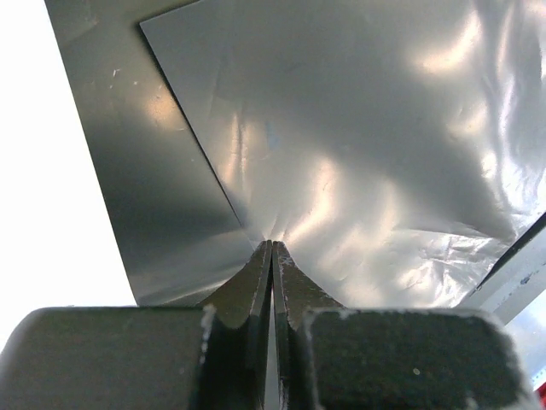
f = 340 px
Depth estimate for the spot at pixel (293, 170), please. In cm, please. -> Depth: 17.3 cm.
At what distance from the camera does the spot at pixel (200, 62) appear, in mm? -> 131 mm or so.
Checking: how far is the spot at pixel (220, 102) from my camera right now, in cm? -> About 14.1 cm.
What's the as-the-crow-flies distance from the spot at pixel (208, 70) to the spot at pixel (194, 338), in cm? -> ~12.3 cm
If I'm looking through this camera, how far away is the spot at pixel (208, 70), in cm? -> The camera is 13.3 cm from the spot at pixel (208, 70).
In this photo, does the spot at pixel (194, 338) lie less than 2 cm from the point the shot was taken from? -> no
